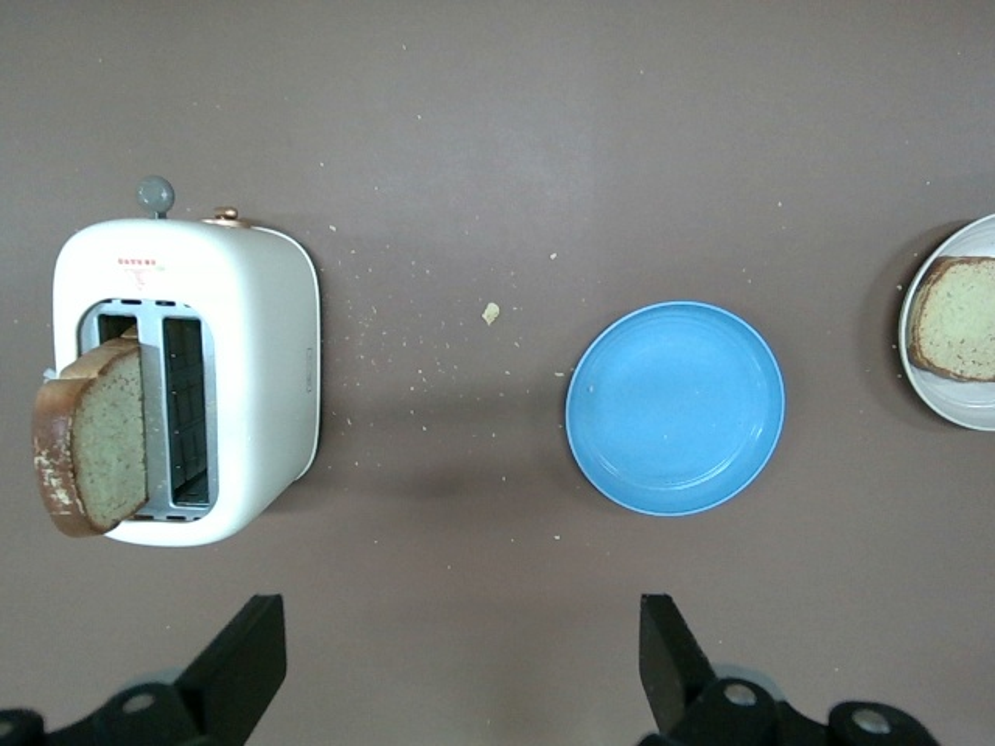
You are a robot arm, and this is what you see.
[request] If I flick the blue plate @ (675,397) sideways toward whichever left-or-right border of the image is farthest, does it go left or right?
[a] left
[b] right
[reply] a
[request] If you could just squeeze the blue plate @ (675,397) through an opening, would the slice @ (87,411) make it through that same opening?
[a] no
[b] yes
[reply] b
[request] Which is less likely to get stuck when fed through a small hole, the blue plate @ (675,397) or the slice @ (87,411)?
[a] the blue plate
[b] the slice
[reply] b
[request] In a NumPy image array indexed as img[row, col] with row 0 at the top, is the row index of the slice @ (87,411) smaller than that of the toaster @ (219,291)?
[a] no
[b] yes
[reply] a
